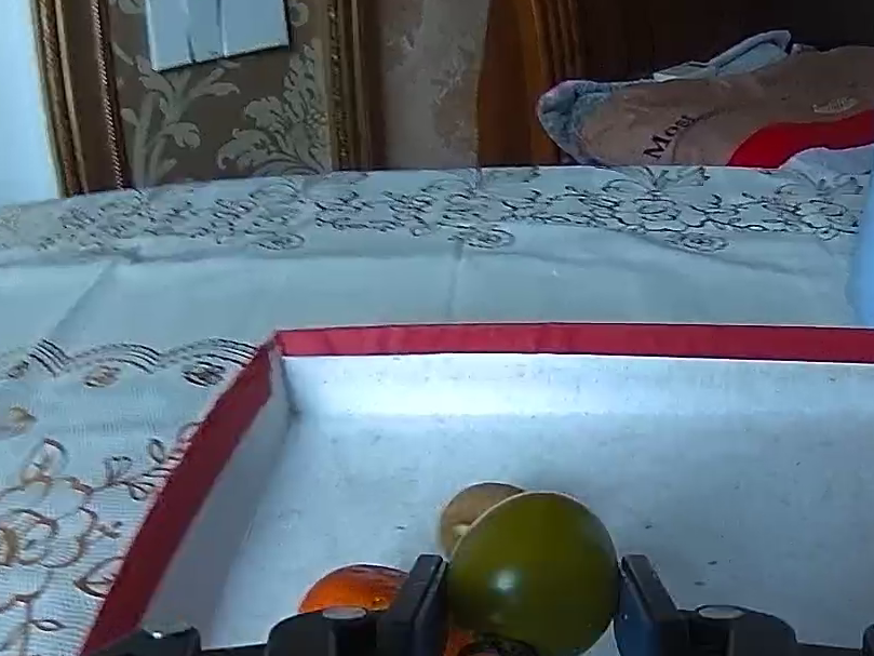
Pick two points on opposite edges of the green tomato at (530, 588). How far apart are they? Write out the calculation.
True size ≈ 3.0 cm
Opposite edges: (509, 641), (568, 497)
Apparent size = √((568 − 509)² + (641 − 497)²) = 156 px
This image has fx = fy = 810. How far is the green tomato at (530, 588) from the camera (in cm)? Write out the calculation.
Distance from the camera = focal length × true size / apparent size = 810 × 3.0 / 156 = 15.6 cm
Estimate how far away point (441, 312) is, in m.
0.377
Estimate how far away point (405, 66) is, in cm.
109.8
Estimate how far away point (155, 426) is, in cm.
29.6
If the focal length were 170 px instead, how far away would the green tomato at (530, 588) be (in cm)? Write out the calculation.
Distance from the camera = focal length × true size / apparent size = 170 × 3.0 / 156 = 3.3 cm
